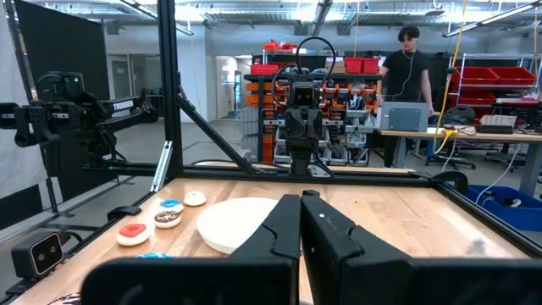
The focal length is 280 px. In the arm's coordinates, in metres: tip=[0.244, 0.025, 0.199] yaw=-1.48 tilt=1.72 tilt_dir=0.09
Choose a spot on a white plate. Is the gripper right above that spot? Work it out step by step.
White plate: at (232, 219)
Where the gripper would land: below the image
Gap right in the image: about -0.086 m
Gap up in the image: about 0.382 m
Image right, in the arm's axes = (cos(yaw), sin(yaw)) = (cos(-1.48), sin(-1.48)) = (0.091, -0.996)
Image up, in the arm's axes = (-sin(yaw), cos(yaw)) = (0.996, 0.091)
Move = gap right * image right + gap up * image up = -0.086 * (0.091, -0.996) + 0.382 * (0.996, 0.091) = (0.373, 0.120) m
Target = tip + move = (0.244, 0.025) + (0.373, 0.120) = (0.617, 0.145) m
Length of the move = sqrt(0.373^2 + 0.120^2) = 0.392 m
Lined up (within 0.02 m)? 0.392 >= 0.02, so no
